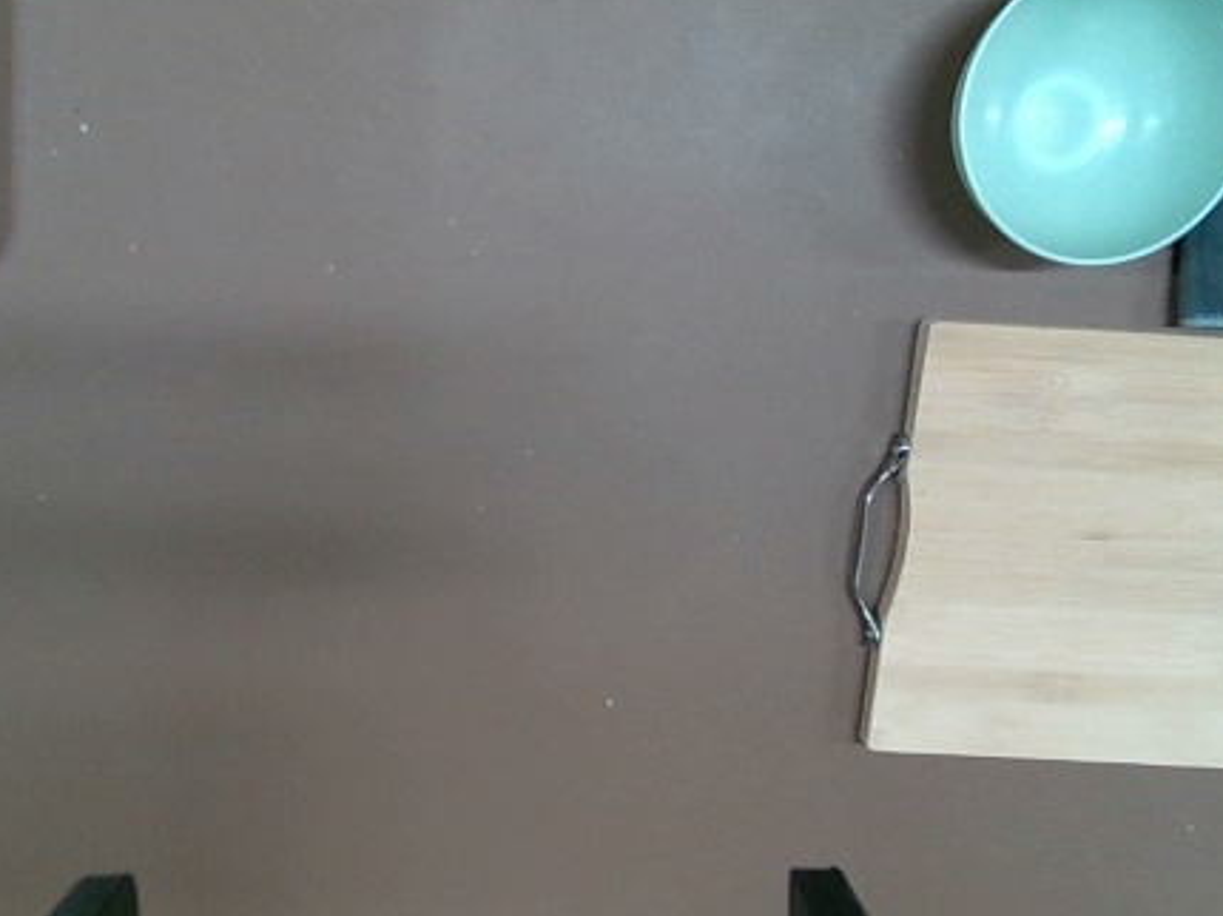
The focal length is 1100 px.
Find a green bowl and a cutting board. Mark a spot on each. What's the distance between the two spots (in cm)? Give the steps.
Green bowl: at (1107, 106), depth: about 52.1 cm
Cutting board: at (1113, 584), depth: about 58.4 cm
Difference across the image: about 23.6 cm
Depth difference = 58.4 - 52.1 = 6.3 cm
Straight-line distance = sqrt(difference across the image^2 + depth difference^2) = sqrt(23.6^2 + 6.3^2) = 24.4 cm
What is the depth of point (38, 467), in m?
0.57
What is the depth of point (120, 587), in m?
0.59
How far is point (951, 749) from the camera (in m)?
0.61
